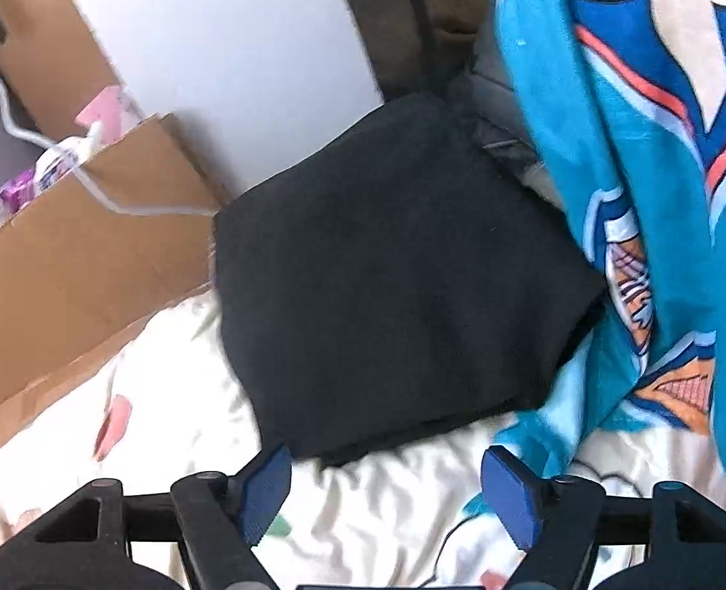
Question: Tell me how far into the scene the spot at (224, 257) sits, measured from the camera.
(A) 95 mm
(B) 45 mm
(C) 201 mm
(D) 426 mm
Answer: D

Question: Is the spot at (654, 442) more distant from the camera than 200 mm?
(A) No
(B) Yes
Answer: B

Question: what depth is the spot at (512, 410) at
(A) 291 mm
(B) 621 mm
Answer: A

